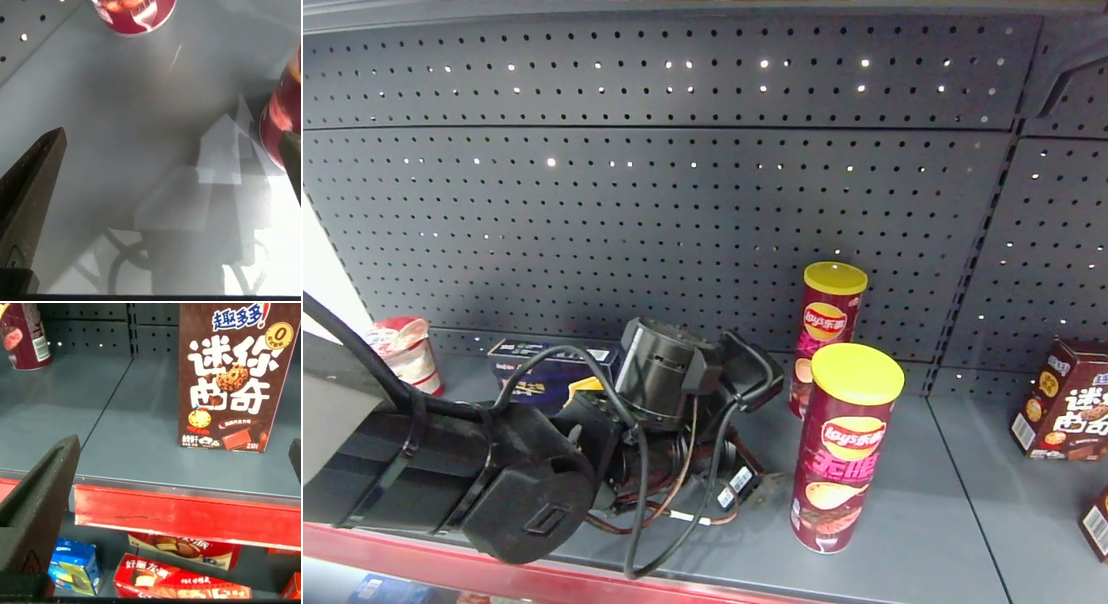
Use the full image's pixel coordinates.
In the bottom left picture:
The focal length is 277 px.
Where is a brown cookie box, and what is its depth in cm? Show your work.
Pixel: (241, 374)
Endpoints: (179, 375), (284, 377)
Span in pixels = √((284 - 179)² + (377 - 375)²) = 105 px
Real span ≈ 8.3 cm
Depth = focal length × real span / span in pixels = 277 × 8.3 / 105 = 21.9 cm
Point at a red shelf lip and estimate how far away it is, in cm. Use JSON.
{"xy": [237, 515], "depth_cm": 23.2}
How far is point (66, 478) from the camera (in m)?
0.104
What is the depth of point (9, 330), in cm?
38.7
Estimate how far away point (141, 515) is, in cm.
24.3
